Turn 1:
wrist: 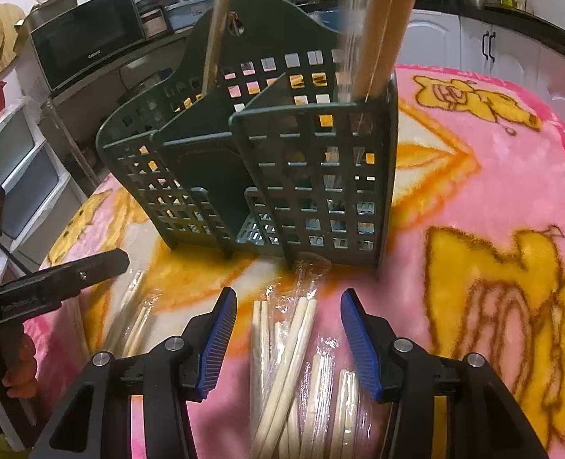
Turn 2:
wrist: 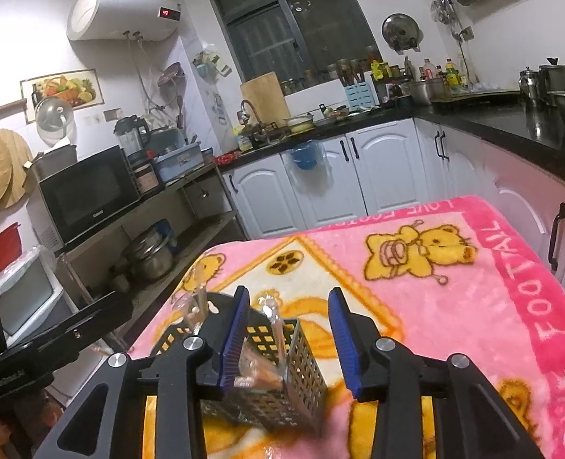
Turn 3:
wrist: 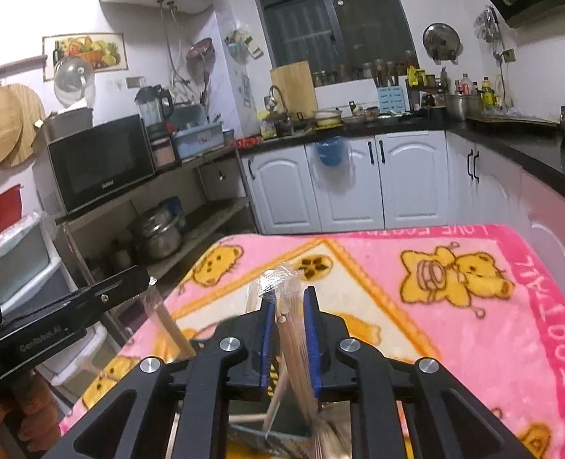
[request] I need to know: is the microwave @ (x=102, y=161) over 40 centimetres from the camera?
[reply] Yes
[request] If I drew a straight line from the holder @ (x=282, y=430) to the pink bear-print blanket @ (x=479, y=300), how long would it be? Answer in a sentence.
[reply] As the crow flies, the holder @ (x=282, y=430) to the pink bear-print blanket @ (x=479, y=300) is 34.7 centimetres.
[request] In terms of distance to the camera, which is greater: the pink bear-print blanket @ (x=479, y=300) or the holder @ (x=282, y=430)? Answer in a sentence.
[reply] Depth comparison of the pink bear-print blanket @ (x=479, y=300) and the holder @ (x=282, y=430): the farther is the pink bear-print blanket.
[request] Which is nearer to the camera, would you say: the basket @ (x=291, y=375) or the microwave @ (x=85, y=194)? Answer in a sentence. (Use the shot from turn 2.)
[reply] For the basket @ (x=291, y=375) versus the microwave @ (x=85, y=194), closer to the camera is the basket.
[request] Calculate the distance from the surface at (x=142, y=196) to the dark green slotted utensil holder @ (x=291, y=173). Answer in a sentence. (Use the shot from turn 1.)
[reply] Going straight from the surface at (x=142, y=196) to the dark green slotted utensil holder @ (x=291, y=173) covers 12.0 centimetres.
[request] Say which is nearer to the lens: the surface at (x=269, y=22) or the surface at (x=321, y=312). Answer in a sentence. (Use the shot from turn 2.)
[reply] Between the surface at (x=321, y=312) and the surface at (x=269, y=22), the nearer to the camera turns out to be the surface at (x=321, y=312).
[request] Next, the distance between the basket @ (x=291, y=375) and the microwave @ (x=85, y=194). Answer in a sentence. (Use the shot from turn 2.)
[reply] As the crow flies, the basket @ (x=291, y=375) to the microwave @ (x=85, y=194) is 98.3 centimetres.
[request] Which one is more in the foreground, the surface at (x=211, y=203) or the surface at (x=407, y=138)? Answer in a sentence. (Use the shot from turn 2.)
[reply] Weighing the surface at (x=211, y=203) against the surface at (x=407, y=138) for camera distance, the nearer is the surface at (x=407, y=138).
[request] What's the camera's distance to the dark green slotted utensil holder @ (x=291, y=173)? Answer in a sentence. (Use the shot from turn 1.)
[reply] The z-distance from the camera to the dark green slotted utensil holder @ (x=291, y=173) is 11.3 centimetres.
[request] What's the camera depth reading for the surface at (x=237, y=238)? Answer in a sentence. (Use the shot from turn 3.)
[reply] Looking through the camera, the surface at (x=237, y=238) is about 71.6 centimetres away.
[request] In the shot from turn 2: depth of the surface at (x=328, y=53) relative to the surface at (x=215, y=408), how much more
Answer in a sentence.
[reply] The range offset of the surface at (x=328, y=53) beyond the surface at (x=215, y=408) is 144.4 centimetres.
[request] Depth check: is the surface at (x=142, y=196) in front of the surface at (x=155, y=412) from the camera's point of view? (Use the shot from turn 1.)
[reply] No
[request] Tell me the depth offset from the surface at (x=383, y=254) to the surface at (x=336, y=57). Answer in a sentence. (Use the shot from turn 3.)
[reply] Along the optical axis, the surface at (x=336, y=57) is offset behind the surface at (x=383, y=254) by 119.3 centimetres.
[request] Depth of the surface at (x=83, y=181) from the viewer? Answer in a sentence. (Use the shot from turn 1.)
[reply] From the lens, the surface at (x=83, y=181) is about 70.6 centimetres away.
